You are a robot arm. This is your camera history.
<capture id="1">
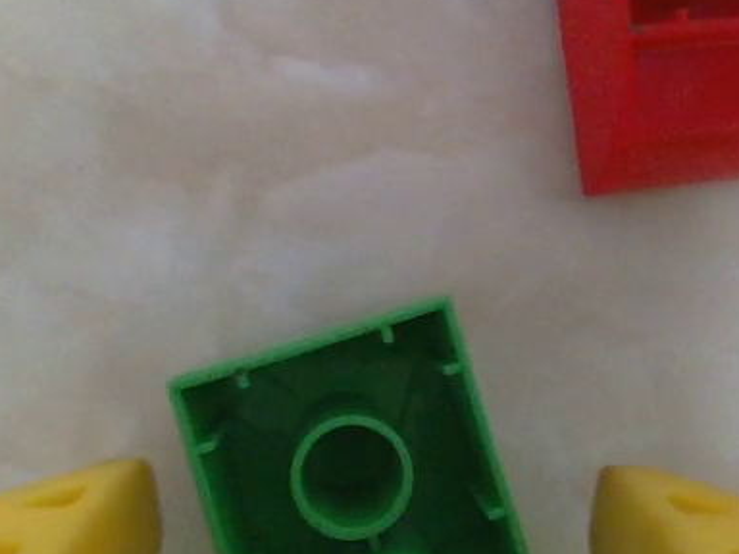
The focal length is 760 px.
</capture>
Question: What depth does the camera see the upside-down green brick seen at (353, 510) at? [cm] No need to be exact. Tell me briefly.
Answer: Roughly 9 centimeters.

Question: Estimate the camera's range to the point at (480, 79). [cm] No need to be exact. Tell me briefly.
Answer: I'd say 11 centimeters.

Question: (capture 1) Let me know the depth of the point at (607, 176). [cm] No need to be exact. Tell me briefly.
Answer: Maybe 10 centimeters.

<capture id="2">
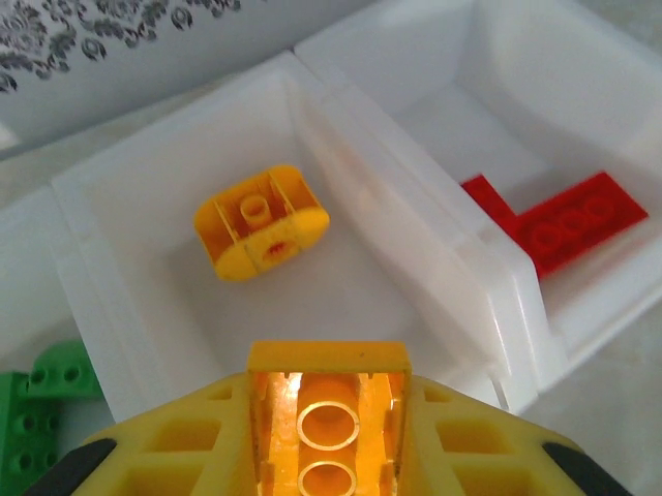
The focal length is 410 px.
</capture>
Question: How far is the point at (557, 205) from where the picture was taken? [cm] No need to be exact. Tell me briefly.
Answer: Roughly 20 centimeters from the viewpoint.

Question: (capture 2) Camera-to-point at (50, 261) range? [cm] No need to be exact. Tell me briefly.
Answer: About 19 centimeters.

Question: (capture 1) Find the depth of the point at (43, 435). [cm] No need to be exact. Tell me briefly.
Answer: Around 10 centimeters.

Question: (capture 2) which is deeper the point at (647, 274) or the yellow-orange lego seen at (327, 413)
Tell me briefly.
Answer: It's the point at (647, 274).

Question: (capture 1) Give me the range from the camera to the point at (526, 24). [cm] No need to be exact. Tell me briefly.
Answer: 11 centimeters or so.

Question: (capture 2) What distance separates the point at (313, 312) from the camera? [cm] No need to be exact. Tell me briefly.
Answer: Somewhere near 22 centimeters.

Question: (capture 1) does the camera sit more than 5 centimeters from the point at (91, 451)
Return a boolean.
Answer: true

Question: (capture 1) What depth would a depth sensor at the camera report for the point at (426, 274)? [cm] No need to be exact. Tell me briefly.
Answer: I'd say 11 centimeters.

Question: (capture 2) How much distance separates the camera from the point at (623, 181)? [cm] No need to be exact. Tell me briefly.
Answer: Close to 20 centimeters.

